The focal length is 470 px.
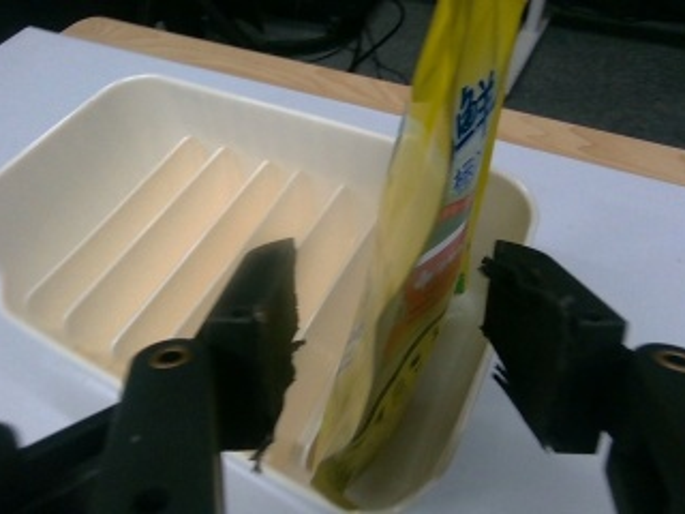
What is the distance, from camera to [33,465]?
0.06 m

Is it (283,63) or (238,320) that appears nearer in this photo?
(238,320)

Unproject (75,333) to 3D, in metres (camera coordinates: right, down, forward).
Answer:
(-0.127, 0.036, 0.222)

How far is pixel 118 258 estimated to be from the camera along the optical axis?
0.767 feet

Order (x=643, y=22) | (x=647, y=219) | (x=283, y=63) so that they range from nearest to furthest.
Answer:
(x=647, y=219), (x=283, y=63), (x=643, y=22)

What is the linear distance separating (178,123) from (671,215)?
0.31 meters

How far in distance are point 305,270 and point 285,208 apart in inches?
1.48

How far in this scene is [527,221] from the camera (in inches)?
7.29

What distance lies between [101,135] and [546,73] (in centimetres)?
157.6

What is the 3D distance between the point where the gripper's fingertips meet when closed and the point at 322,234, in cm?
12.7

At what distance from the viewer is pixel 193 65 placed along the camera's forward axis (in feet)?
1.49

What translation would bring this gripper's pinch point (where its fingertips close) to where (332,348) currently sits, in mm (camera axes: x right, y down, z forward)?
(-14, 37, 109)

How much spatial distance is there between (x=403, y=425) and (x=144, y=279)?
0.15 metres

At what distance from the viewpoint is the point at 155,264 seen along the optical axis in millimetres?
249

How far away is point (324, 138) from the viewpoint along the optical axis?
0.762 feet

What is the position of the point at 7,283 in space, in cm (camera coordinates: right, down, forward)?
(-16.6, 1.3, 23.0)

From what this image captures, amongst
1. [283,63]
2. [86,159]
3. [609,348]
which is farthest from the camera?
[283,63]

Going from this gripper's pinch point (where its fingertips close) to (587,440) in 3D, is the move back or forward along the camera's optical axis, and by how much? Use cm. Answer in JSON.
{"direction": "back", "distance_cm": 3.6}

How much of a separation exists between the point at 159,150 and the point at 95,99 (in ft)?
0.15

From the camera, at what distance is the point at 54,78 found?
43.7cm

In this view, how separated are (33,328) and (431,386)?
0.19 meters

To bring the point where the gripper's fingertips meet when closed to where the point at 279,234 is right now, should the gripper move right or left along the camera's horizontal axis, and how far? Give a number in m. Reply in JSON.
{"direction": "left", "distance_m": 0.043}

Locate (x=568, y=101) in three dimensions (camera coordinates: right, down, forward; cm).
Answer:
(69.5, -47.8, 141.8)

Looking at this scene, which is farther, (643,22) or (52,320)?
(643,22)

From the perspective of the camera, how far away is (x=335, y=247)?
245 millimetres

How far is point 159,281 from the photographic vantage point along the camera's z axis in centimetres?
25.3

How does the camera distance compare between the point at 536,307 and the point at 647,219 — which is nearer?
the point at 536,307
